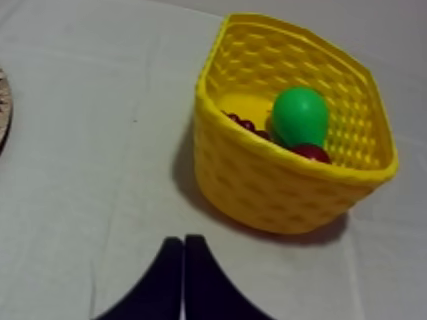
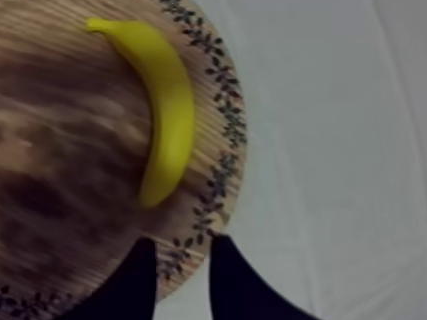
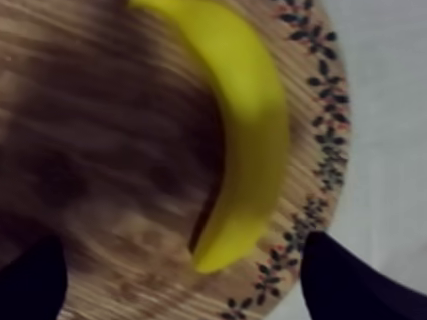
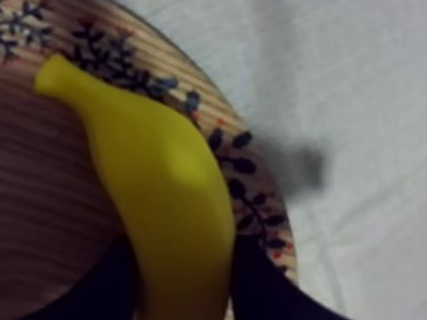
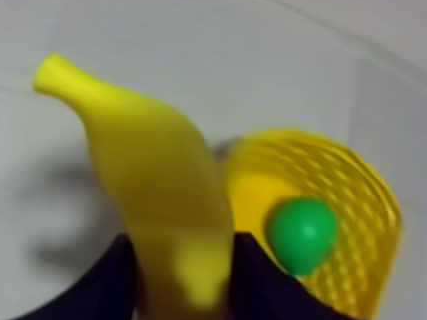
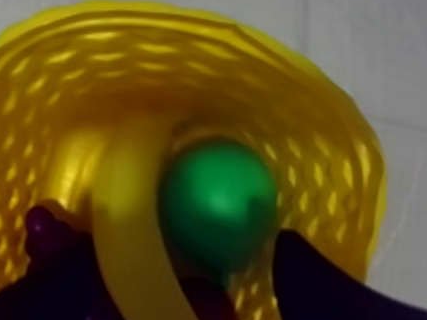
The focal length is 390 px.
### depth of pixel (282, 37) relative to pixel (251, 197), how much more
0.072m behind.

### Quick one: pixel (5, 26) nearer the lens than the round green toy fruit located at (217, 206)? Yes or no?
No.

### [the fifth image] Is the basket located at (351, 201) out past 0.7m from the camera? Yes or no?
No.

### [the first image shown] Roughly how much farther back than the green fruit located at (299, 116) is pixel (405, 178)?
Roughly 0.070m farther from the camera.

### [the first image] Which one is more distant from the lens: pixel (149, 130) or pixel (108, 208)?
Pixel (149, 130) is farther.

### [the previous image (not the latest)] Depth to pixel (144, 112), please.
Approximately 0.103m.

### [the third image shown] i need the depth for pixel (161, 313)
0.219m or so.

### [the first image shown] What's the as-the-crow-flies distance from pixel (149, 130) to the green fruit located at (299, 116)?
I'd say 0.152m.

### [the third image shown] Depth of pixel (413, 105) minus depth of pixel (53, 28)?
About 0.077m.

